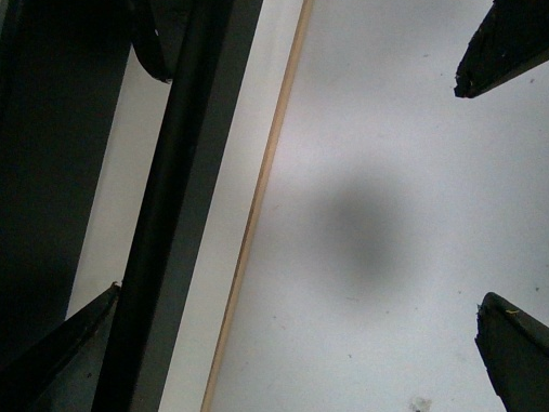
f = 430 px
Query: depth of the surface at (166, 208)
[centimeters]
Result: Somewhere near 7.1 cm.
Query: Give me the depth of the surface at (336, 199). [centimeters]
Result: Roughly 22.3 cm.
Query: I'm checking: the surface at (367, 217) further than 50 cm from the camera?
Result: no
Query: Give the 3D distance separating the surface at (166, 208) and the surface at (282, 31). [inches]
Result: Somewhere around 6.8 in.
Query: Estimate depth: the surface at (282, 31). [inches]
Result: The depth is 8.6 in.
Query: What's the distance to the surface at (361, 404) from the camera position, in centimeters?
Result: The camera is 22.0 cm from the surface at (361, 404).
